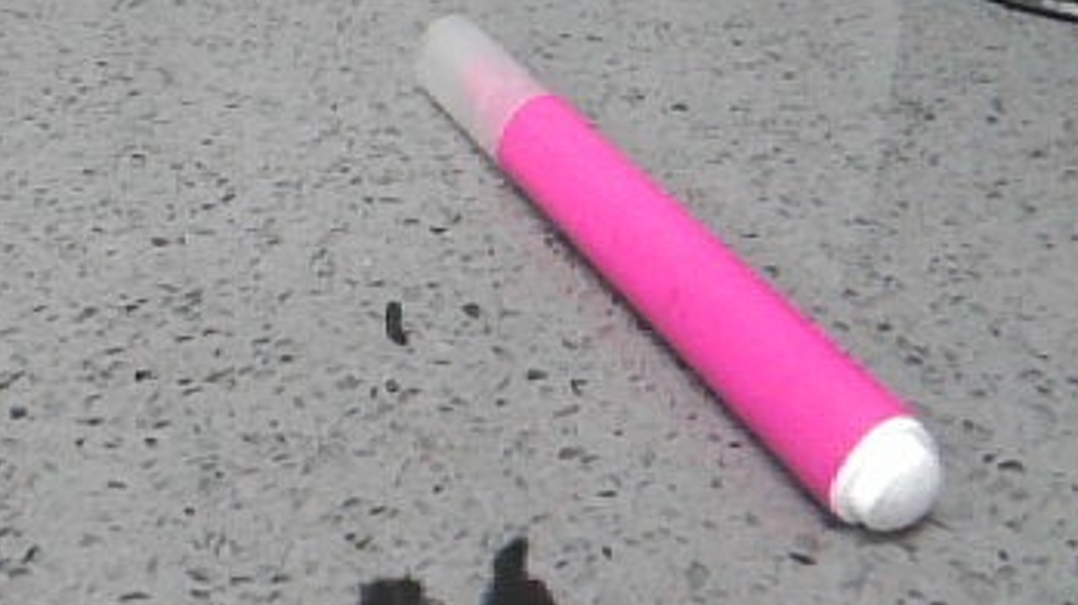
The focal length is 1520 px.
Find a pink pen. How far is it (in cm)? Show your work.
Pixel: (801, 393)
Opposite edges: (636, 311), (713, 234)
Apparent span = √((713 − 636)² + (311 − 234)²) = 109 px
Physical span ≈ 1.5 cm
Distance from the camera = focal length × physical span ÷ apparent span = 1520 × 1.5 ÷ 109 = 20.9 cm
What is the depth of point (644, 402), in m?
0.211
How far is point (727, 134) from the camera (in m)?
0.270
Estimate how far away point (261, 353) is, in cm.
22.1
